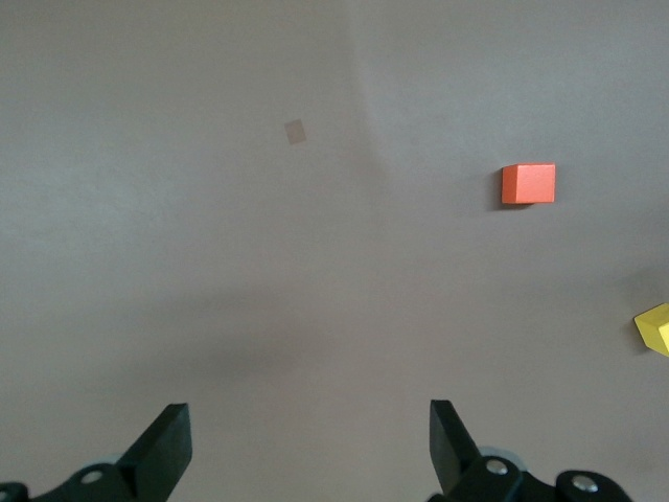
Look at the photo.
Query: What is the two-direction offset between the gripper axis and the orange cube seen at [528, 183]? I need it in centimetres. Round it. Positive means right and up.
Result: 25, 12
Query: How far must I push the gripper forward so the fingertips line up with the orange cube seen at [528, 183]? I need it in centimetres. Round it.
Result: 35
